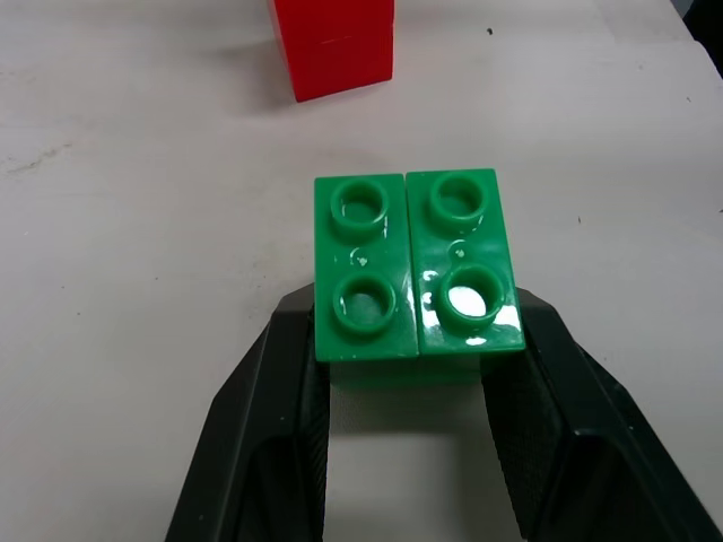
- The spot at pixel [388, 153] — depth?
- roughly 4.7 inches
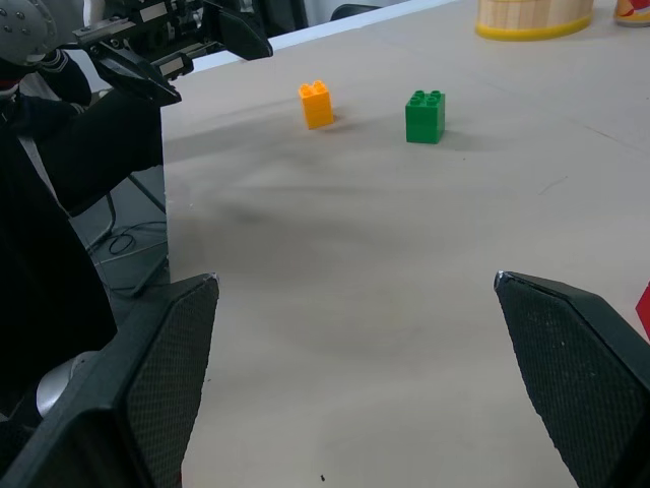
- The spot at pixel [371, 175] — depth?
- roughly 13.6 inches
